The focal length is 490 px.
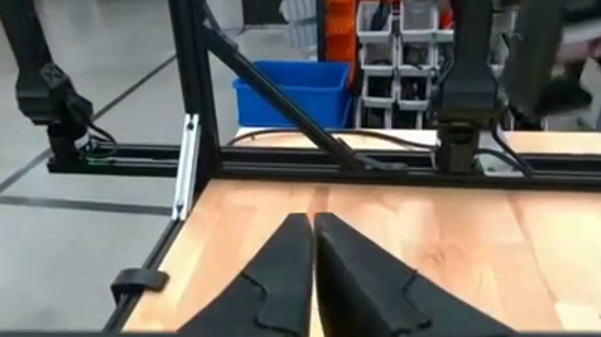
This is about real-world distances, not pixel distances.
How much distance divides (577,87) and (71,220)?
2.44 meters

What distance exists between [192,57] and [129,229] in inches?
68.29

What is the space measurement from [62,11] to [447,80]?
232.54 inches

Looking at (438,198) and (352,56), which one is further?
(352,56)

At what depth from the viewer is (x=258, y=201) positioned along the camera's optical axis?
690 mm

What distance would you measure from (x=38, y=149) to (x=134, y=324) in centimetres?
295.2

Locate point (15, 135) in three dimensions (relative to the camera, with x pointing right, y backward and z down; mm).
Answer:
(-1960, -3178, -224)

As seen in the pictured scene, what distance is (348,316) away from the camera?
0.08m

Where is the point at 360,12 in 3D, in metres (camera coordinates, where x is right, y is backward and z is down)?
(0.290, -2.387, -0.765)

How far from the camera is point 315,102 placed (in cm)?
246.9

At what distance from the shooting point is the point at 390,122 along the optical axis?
2437mm

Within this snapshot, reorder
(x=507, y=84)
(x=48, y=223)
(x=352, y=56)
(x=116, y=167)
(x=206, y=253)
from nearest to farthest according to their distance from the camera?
(x=507, y=84) → (x=206, y=253) → (x=116, y=167) → (x=48, y=223) → (x=352, y=56)

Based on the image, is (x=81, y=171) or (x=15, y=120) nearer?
(x=81, y=171)

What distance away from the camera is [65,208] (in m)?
2.38

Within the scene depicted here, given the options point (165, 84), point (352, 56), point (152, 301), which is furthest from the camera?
point (165, 84)

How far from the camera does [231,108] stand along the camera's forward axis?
121.21 inches

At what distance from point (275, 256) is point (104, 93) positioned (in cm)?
395.8

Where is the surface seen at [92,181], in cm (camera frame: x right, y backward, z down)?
(-115.1, -260.0, 7.6)

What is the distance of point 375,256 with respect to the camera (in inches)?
3.27

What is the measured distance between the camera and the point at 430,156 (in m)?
0.74

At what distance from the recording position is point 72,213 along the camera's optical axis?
2.34 meters

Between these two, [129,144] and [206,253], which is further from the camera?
[129,144]

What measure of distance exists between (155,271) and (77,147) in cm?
34.4
